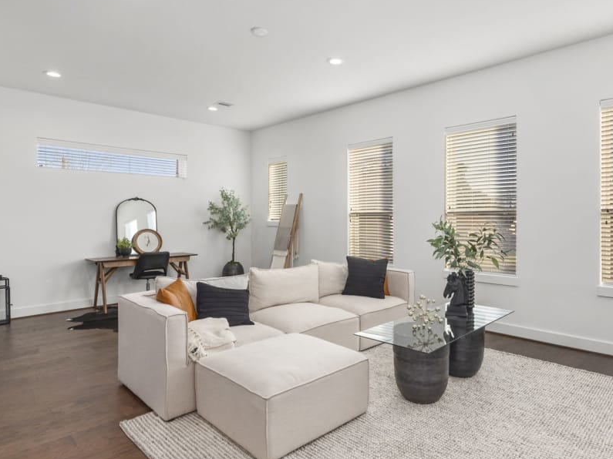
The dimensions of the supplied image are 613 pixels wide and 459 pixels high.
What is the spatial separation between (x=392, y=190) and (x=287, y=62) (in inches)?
78.5

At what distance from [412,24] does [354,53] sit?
2.53 ft

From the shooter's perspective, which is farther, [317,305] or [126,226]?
[126,226]

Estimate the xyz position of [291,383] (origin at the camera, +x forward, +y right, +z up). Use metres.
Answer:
(2.18, -0.06, -0.78)

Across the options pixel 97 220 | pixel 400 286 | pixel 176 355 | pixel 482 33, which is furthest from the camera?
pixel 97 220

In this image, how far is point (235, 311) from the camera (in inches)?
131

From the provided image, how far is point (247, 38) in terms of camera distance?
3.73 meters

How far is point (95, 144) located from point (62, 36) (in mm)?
2443

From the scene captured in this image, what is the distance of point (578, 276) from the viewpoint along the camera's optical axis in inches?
139

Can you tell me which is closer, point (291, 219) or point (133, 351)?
point (133, 351)

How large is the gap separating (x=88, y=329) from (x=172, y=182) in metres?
2.63

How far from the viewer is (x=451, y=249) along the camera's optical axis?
3.56 m

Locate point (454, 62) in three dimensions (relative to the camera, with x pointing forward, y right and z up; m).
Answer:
(4.06, 1.50, 1.69)

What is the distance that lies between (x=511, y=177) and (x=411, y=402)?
258 cm

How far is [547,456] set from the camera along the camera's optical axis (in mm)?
2012

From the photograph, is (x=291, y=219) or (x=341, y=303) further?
(x=291, y=219)

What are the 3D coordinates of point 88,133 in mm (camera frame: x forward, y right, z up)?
(6041, -2902, 1309)

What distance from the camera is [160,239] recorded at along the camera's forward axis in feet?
21.7

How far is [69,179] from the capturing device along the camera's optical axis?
19.4ft

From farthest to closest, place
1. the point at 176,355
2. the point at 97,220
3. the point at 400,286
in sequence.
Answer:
the point at 97,220
the point at 400,286
the point at 176,355

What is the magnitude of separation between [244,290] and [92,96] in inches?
152

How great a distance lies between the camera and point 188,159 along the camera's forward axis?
6982 millimetres

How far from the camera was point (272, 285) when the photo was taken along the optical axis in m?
3.81
